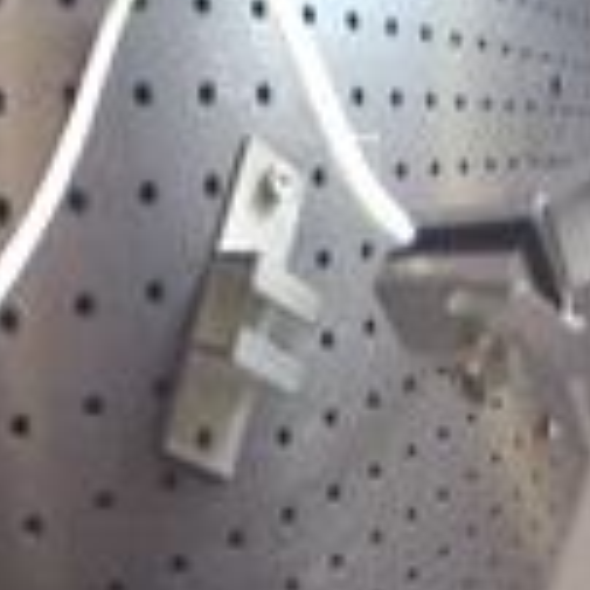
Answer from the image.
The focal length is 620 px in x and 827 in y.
[request] How far from the camera would you say the surface at (511, 108) is, in centimetres? Round it. Use a full sentence.
[reply] The camera is separated from the surface at (511, 108) by 33 cm.
[request] The surface at (113, 429) is how far from the camera, in centimetres? Round it. Use a full sentence.
[reply] The range from the camera to the surface at (113, 429) is 19 cm.
[request] Which has more distance from the camera: the surface at (8, 295) or the surface at (254, 166)? Use a full sentence.
[reply] Ranking the surface at (254, 166) and the surface at (8, 295) by depth, the farther comes out as the surface at (254, 166).
[request] Compute the depth of the surface at (306, 429) in camera coordinates. Report lengths in centimetres. Round it. Use a full sentence.
[reply] The surface at (306, 429) has a depth from the camera of 24 cm.
[request] Along the viewing direction, how far away is the surface at (324, 476), in centimetres? Round it. Answer in a sentence.
[reply] The distance between the camera and the surface at (324, 476) comes out to 25 cm.
[request] How far does the surface at (429, 435) lie from the point of view of this shot, in centimetres? Round it. Use a full sentence.
[reply] The surface at (429, 435) has a depth from the camera of 29 cm.
